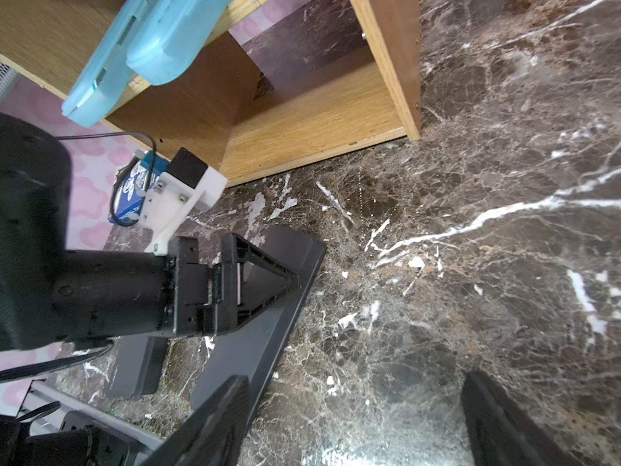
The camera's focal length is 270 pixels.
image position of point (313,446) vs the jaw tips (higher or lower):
lower
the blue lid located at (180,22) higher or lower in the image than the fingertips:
higher
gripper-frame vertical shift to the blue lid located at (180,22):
12.6 cm up
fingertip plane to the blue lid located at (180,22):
14.0 cm
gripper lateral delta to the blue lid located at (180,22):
10.7 cm to the left
